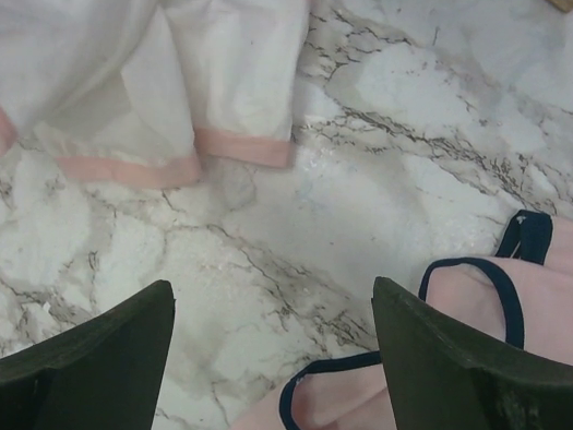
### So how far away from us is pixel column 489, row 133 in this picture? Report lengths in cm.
23.4 cm

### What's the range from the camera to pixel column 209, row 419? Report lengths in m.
0.263 m

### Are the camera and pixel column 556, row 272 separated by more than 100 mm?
yes

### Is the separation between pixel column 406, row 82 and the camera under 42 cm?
yes

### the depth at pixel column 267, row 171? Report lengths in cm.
26.3 cm

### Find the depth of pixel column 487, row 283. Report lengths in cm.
21.9 cm

